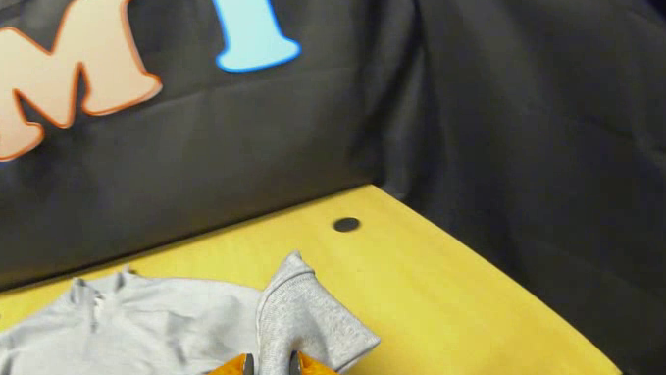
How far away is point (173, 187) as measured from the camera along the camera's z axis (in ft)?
1.81

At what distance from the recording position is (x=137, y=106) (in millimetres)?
489

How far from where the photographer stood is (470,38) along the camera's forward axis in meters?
0.65

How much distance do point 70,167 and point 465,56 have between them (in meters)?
0.93

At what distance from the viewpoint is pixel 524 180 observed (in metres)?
0.68

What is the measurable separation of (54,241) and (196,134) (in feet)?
1.33

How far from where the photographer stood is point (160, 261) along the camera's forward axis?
52.6 centimetres

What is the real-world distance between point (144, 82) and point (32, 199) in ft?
1.17

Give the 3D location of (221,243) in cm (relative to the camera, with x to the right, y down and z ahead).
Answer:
(-21.5, 12.2, 57.0)

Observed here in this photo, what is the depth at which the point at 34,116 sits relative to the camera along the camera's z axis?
1.239 feet

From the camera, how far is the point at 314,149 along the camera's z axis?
0.67m

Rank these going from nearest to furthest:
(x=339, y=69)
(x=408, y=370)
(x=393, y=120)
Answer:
(x=408, y=370) < (x=339, y=69) < (x=393, y=120)

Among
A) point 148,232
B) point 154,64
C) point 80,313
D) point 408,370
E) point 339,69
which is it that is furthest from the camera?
point 339,69

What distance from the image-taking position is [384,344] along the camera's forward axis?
318 mm

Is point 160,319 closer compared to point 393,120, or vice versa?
point 160,319

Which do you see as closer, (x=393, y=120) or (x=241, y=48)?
(x=241, y=48)

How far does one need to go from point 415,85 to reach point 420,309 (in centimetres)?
62.5

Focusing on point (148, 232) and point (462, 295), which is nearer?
point (462, 295)

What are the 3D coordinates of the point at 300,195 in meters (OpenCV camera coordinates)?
(-0.070, 0.020, 0.680)

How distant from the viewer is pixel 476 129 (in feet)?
2.45

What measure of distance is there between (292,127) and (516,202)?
586mm

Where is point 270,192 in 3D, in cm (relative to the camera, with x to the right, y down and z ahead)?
(-13.0, 1.2, 64.4)

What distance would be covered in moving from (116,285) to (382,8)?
0.93 m
